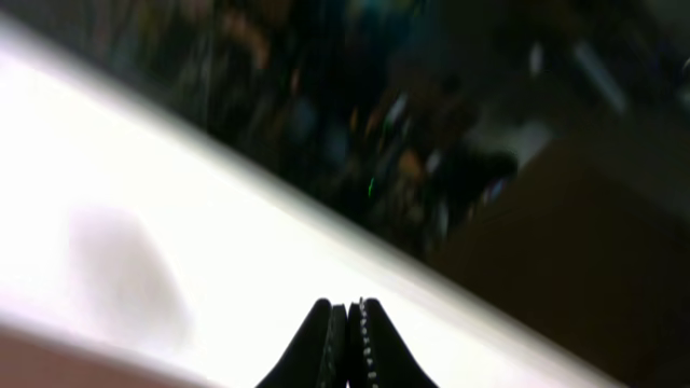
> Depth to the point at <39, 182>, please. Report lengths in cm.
38.0
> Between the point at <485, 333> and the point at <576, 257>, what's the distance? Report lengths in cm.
64.2
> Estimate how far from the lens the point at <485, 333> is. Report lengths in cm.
59.8
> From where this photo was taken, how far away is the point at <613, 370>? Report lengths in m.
0.851
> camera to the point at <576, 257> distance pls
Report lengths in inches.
41.3
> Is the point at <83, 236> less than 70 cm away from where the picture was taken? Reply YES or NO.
YES
